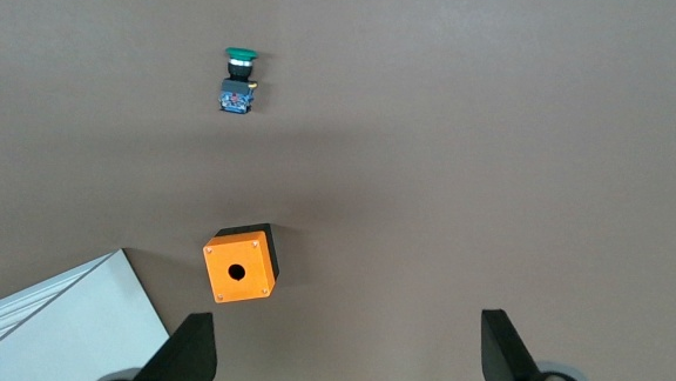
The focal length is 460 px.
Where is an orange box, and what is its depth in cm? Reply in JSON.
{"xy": [241, 254], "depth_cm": 56.9}
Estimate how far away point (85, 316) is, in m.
0.515
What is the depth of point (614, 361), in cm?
66.7
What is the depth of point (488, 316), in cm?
14.6
